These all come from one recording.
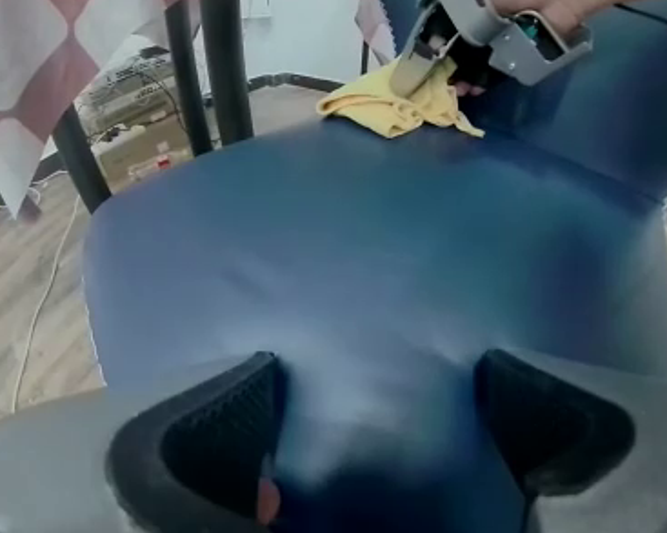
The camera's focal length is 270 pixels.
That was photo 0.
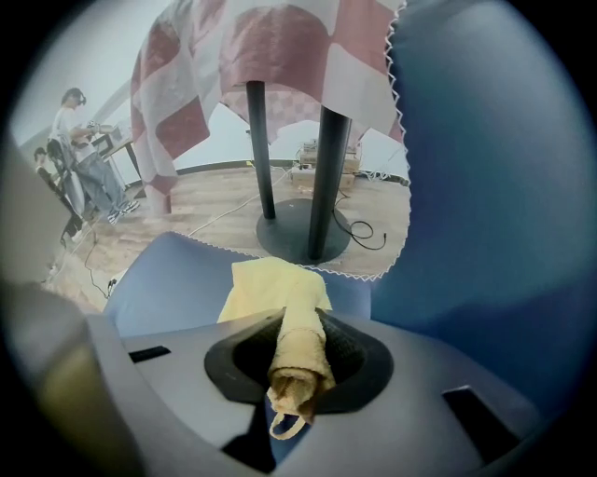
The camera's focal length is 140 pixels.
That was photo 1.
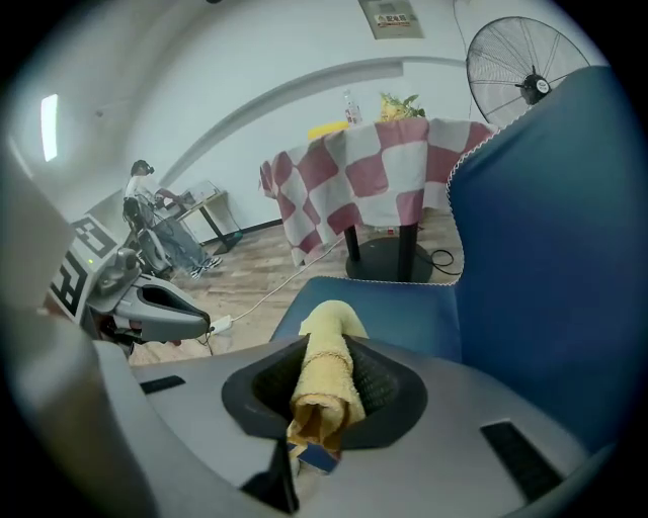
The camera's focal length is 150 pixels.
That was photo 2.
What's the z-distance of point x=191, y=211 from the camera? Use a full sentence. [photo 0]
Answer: The image puts point x=191, y=211 at a depth of 176 mm.
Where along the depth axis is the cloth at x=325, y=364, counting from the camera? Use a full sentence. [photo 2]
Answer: From where the picture was taken, the cloth at x=325, y=364 is about 68 mm away.
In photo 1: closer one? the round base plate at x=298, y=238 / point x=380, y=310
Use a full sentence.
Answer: In the comparison between the round base plate at x=298, y=238 and point x=380, y=310, the closer to the camera is point x=380, y=310.
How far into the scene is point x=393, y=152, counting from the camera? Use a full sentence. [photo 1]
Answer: From the lens, point x=393, y=152 is about 1216 mm away.
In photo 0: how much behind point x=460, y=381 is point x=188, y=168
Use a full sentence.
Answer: The distance from the camera to point x=188, y=168 minus the distance to point x=460, y=381 comes out to 107 mm.
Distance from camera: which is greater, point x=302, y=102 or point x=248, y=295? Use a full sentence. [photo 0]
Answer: Given point x=302, y=102 and point x=248, y=295, the farther one from the lens is point x=302, y=102.
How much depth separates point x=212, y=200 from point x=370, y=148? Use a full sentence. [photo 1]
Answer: Taking point x=212, y=200 as the reference, point x=370, y=148 is farther away by 186 mm.
